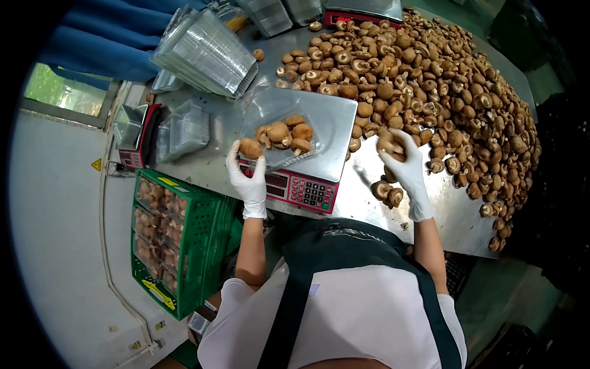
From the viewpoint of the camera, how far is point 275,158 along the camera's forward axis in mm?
472

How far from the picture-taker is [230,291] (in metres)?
0.281

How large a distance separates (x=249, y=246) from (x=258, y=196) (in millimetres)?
111

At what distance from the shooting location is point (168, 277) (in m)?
0.669

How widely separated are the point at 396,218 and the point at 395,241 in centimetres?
10.6

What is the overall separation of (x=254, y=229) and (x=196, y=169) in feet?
1.386

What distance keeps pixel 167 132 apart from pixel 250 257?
0.640 metres

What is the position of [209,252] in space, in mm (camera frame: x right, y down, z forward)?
(-379, 293, 748)

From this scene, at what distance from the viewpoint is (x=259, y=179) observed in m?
0.357

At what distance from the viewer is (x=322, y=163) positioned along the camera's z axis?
45.3cm

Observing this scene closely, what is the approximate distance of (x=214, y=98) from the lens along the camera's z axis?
660 millimetres

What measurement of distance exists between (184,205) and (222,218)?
0.604 feet

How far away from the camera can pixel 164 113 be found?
71.3 cm

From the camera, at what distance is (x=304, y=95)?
1.574ft

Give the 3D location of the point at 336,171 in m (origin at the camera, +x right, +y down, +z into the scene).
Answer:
(0.097, -0.030, 0.445)

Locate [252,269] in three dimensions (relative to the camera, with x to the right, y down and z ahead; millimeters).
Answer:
(-93, 182, 381)

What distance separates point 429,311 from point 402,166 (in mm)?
248

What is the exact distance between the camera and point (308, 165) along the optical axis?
46.0 cm
